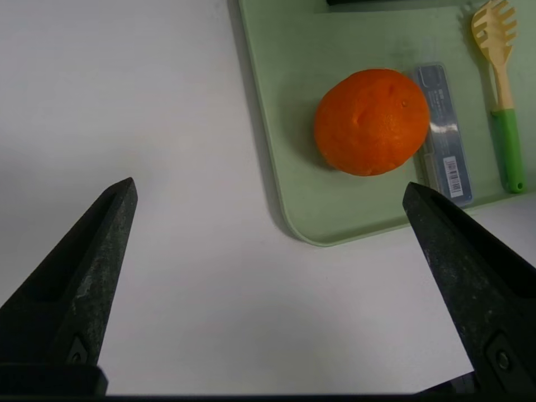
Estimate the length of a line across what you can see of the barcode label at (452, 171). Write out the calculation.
Physical size ≈ 3.4 cm
Edges: (449, 156), (457, 196)
Size in the image = sqrt((457 - 449)^2 + (196 - 156)^2) = 41 px
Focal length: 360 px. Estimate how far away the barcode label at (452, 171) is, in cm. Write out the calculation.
Distance = focal length * physical size / size in the image = 360 * 3.4 / 41 = 29.9 cm
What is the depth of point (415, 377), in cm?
30.2
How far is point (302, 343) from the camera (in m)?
0.280
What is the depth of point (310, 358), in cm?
28.1
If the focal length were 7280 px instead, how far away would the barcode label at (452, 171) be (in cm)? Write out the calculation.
Distance = focal length * physical size / size in the image = 7280 * 3.4 / 41 = 603.7 cm
